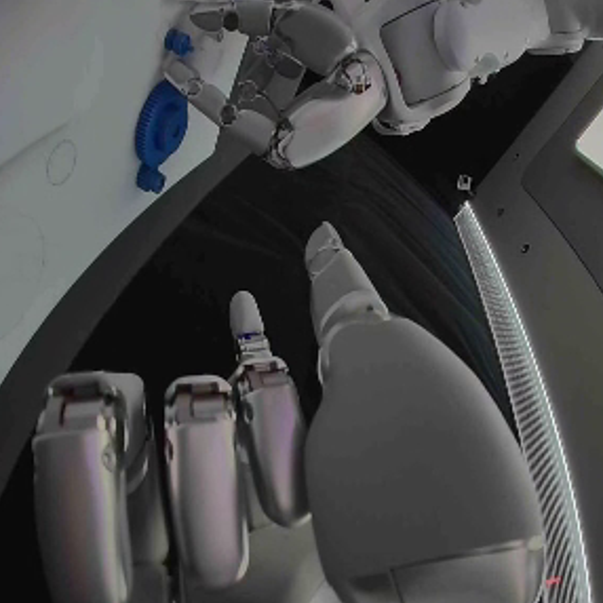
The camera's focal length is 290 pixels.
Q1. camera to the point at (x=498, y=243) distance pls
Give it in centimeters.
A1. Roughly 205.0cm.

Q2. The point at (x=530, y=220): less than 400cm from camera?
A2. Yes.

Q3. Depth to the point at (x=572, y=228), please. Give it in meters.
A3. Roughly 1.354m.

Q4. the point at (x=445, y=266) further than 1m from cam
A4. Yes.

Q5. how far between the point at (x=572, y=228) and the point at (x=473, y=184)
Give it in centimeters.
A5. Roughly 141.3cm.

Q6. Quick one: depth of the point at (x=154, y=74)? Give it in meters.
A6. Roughly 0.174m.

